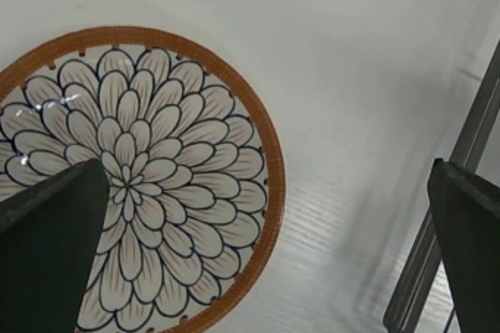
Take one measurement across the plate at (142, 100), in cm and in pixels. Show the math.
Real span ≈ 20.4 cm
Opposite edges: (13, 64), (238, 300)
Span in pixels = √((238 − 13)² + (300 − 64)²) = 326 px
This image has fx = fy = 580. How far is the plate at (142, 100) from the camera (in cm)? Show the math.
Depth = focal length × real span / span in pixels = 580 × 20.4 / 326 = 36.3 cm
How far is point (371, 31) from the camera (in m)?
0.426
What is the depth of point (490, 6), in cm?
44.5
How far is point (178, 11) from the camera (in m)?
0.407
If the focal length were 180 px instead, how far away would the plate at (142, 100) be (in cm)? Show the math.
Depth = focal length × real span / span in pixels = 180 × 20.4 / 326 = 11.3 cm
